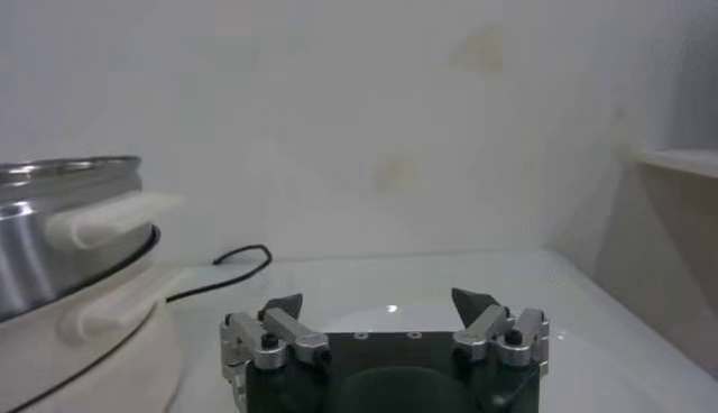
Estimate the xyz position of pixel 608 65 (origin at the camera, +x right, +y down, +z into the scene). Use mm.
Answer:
(362, -216, 536)

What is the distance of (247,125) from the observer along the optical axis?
22.75 inches

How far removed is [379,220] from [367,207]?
31 millimetres

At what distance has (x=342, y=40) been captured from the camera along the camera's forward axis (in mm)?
537

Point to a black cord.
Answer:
(244,278)

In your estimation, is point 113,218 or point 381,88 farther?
point 381,88

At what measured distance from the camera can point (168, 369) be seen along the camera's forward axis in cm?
34.1

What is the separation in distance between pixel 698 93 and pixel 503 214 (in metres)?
0.33

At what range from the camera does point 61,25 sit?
1.791 ft

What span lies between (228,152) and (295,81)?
6.14 inches

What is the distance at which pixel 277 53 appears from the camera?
0.55 meters

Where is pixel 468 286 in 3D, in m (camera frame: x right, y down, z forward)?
(0.148, 0.102, 0.514)

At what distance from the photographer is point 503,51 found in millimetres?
534

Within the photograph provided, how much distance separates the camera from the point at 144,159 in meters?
0.60

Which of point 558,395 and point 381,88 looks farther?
point 381,88

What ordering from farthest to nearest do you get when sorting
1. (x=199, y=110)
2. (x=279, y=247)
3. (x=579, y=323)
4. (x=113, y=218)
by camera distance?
1. (x=279, y=247)
2. (x=199, y=110)
3. (x=579, y=323)
4. (x=113, y=218)

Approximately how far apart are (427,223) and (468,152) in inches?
5.20

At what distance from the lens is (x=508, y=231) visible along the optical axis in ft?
2.02
